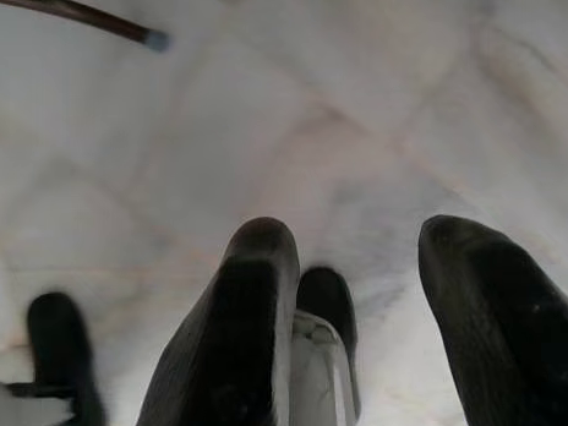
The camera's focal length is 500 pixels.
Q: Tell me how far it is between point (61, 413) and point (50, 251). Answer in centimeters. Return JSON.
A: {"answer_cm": 20.7}
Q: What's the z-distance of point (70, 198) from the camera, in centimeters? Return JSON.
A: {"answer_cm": 66.6}
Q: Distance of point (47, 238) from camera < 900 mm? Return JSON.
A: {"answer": true}
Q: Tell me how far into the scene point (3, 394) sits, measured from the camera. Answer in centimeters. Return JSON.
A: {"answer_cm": 47.0}
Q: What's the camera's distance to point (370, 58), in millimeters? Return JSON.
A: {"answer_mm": 637}
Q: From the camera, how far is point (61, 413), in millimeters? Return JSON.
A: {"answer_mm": 573}
